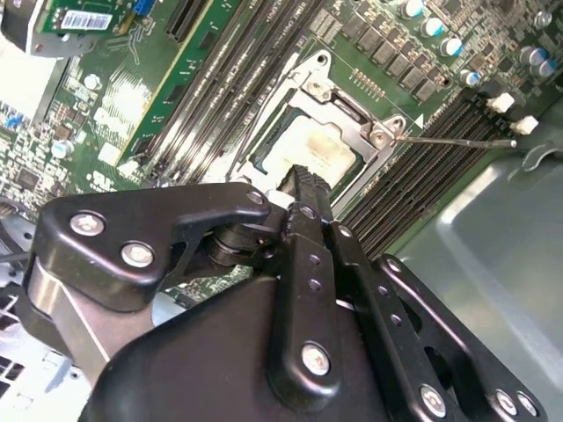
Let me know whether pixel (244, 373) is farther from the camera than 31 millimeters.
Answer:
Yes.
Compute the depth of pixel (442, 347) in camera coordinates. Roughly is fine. Reply in plain English.
Answer:
Close to 97 millimeters.
In this picture, how far from the camera is pixel (304, 136)? Roughly is fine. Reply in plain English.
Answer:
Around 194 millimeters.
Who's closer to the camera, pixel (72, 207) or pixel (433, 72)? Reply in plain English.
Answer:
It looks like pixel (72, 207) is nearer.
